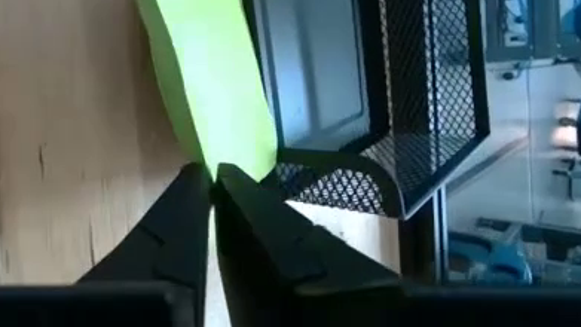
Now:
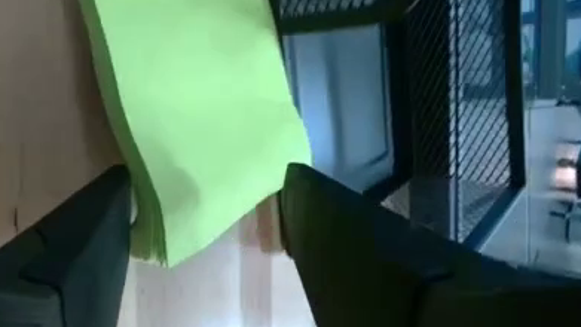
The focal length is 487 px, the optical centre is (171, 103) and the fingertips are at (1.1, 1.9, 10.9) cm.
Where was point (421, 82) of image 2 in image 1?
[395, 41]
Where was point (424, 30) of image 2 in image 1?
out of view
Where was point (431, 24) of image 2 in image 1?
out of view
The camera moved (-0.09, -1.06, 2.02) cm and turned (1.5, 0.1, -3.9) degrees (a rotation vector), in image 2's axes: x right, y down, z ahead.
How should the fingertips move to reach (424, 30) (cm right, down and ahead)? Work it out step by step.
In image 1: out of view, so can't triangulate
Depth ≈ 24.8 cm
Right of the camera = (x - centre x) * depth / focal length = (424 - 171) * 24.8 / 487 = 12.9 cm
Down from the camera = (y - centre y) * depth / focal length = (30 - 103) * 24.8 / 487 = -3.7 cm
From the fingertips = (right, down, depth) - fingertips = (12.9, -3.7, 24.8) - (1.1, 1.9, 10.9) = (11.8, -5.6, 13.9) cm
Between the fingers? no
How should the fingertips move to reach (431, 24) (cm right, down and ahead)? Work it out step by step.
In image 1: out of view, so can't triangulate
Depth ≈ 24.6 cm
Right of the camera ≈ 13.3 cm
Down from the camera ≈ -4.0 cm
From the fingertips = (right, down, depth) - fingertips = (13.3, -4.0, 24.6) - (1.1, 1.9, 10.9) = (12.2, -5.9, 13.7) cm
Between the fingers? no
